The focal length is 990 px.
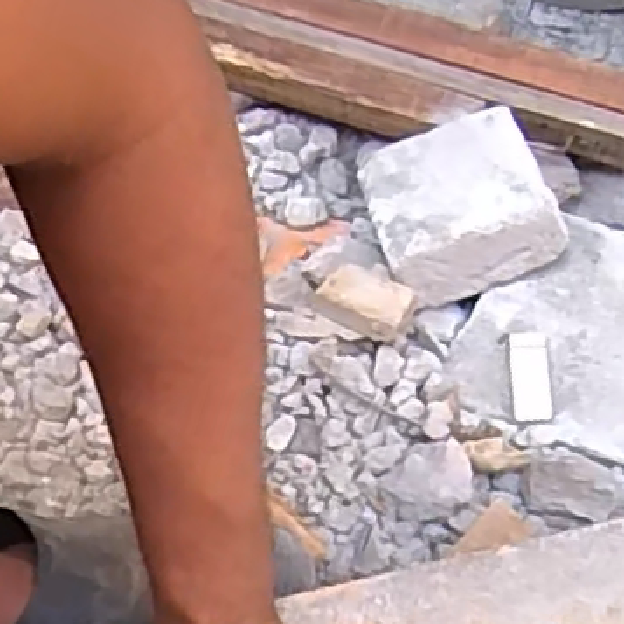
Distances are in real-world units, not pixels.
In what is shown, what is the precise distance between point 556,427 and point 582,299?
4.59 inches

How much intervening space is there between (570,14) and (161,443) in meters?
0.787

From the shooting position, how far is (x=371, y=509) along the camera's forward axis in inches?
26.96

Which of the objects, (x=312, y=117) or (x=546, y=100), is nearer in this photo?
(x=546, y=100)

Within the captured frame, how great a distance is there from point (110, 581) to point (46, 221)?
0.914 ft

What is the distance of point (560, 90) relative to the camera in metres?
0.846

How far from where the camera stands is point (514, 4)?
1.026m

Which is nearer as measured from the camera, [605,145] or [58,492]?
[58,492]

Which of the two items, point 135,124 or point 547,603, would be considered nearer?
point 135,124

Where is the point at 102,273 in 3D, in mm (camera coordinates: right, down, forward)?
(-76, -14, 371)

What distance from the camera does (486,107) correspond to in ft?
2.736

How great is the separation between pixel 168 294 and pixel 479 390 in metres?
0.432

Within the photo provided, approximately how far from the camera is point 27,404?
0.725m

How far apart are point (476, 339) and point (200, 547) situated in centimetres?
41.2

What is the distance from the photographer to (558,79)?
844 mm

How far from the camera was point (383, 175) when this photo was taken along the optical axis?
2.703 ft

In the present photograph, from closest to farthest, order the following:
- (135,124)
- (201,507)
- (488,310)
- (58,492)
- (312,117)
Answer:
(135,124)
(201,507)
(58,492)
(488,310)
(312,117)

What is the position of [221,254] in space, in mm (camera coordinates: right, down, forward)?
(-33, -22, 376)

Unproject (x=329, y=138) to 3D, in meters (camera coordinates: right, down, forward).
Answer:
(0.019, -0.168, 0.954)

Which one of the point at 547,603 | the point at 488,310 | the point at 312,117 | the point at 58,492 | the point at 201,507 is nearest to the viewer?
the point at 201,507

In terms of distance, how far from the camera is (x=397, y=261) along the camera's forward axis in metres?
0.768

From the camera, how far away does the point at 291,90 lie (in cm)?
91.0

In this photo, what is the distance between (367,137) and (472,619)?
0.563 metres
